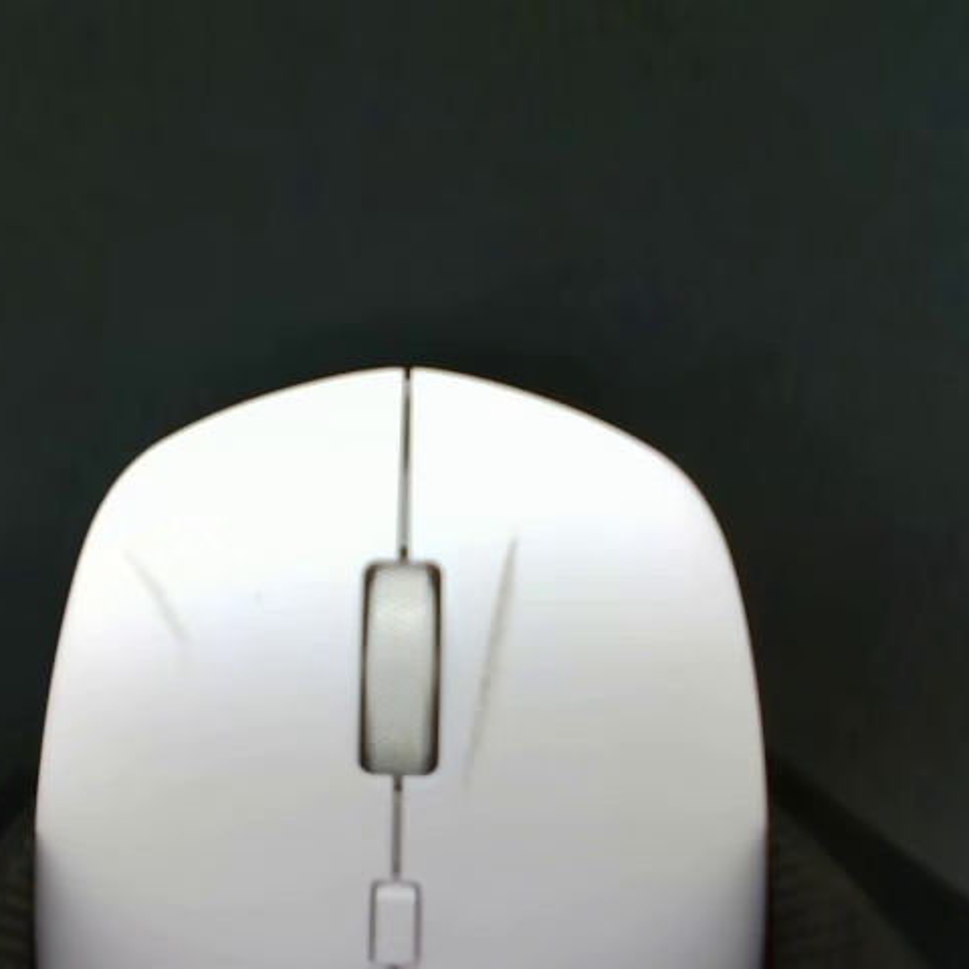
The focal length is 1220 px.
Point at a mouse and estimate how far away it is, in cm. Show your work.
Pixel: (404, 695)
Edges: (55, 668), (751, 668)
Apparent size = 751 - 55 = 696 px
Actual size ≈ 5.3 cm
Distance from the camera = focal length × actual size / apparent size = 1220 × 5.3 / 696 = 9.3 cm
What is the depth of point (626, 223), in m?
0.105
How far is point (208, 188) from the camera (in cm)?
10.2
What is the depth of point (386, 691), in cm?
9.3
